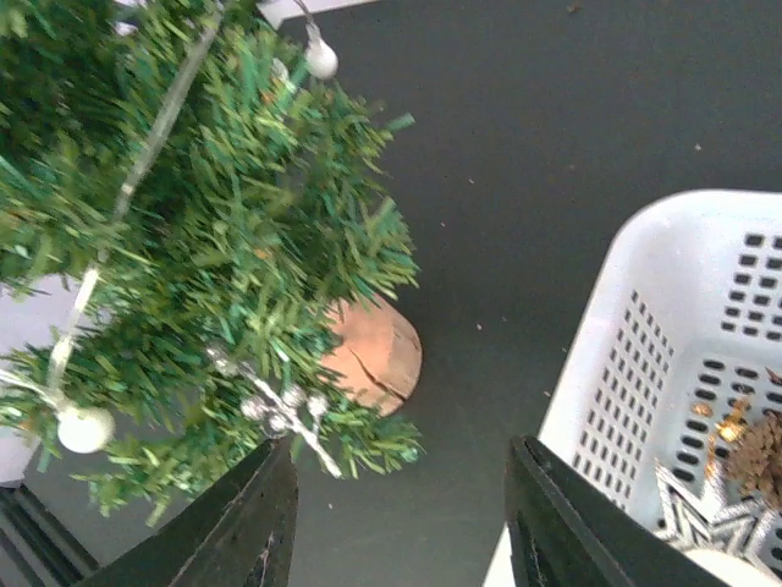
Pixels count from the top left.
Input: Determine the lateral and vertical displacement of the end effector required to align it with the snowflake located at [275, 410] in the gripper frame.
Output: 1.9 inches left and 2.0 inches down
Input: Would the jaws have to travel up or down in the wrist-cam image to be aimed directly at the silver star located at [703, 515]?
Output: down
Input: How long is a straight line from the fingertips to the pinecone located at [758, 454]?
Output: 8.4 inches
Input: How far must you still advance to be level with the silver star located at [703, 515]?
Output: 3.9 inches
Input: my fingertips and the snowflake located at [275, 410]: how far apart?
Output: 4.1 inches
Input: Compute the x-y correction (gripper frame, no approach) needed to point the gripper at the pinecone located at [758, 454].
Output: 6.6 inches right and 3.5 inches down
